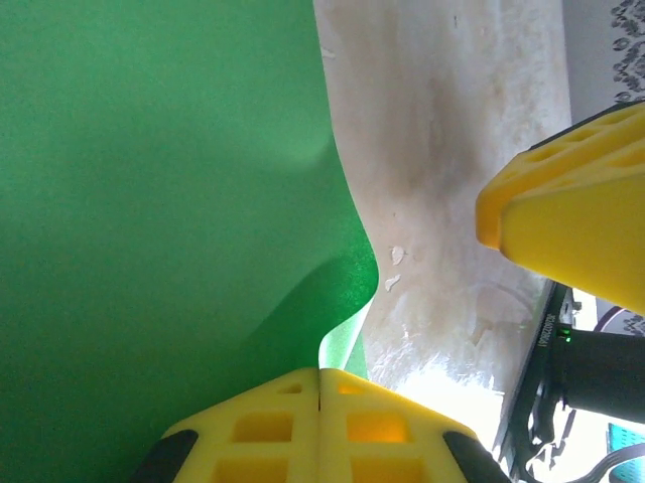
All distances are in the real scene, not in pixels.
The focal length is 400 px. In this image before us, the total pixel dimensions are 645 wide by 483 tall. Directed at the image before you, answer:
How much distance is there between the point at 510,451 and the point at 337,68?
0.824 feet

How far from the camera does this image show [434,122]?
0.17 m

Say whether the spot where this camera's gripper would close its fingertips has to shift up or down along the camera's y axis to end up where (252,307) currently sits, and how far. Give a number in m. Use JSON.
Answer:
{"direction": "up", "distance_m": 0.020}

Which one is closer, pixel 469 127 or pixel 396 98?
pixel 396 98

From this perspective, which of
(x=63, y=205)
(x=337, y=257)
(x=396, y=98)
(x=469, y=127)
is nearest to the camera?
(x=63, y=205)

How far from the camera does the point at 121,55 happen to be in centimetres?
6.9

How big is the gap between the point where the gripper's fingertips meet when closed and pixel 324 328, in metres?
0.02

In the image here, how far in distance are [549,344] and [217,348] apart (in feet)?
0.99

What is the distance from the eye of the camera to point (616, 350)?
282mm

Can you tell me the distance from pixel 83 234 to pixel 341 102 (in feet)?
0.27

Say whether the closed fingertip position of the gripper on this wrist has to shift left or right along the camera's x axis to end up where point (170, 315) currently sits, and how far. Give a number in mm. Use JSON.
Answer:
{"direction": "left", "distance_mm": 28}

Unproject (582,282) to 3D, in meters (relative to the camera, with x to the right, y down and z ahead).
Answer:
(0.060, 0.008, 0.089)

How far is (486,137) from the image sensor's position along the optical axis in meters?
0.22

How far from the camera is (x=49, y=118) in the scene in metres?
0.06

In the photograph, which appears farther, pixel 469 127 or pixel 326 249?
pixel 469 127

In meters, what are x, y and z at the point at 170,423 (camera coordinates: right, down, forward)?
(-0.028, 0.034, 0.075)

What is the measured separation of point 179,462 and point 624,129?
13.0 centimetres

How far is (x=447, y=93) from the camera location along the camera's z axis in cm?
17.7

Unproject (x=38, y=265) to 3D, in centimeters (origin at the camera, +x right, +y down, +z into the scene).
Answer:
(-4.2, 0.3, 5.9)

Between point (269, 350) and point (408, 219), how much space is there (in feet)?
0.26

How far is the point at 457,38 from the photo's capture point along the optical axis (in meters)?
0.18

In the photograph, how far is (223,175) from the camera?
8.4 centimetres

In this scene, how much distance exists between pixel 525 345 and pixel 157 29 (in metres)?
0.29

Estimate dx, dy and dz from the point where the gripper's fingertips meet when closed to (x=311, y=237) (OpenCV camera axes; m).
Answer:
(-0.002, -0.036, 0.011)

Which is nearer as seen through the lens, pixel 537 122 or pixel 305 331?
pixel 305 331

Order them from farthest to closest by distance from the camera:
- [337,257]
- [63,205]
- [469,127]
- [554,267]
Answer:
[469,127] → [337,257] → [554,267] → [63,205]

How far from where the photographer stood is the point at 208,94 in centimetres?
8.2
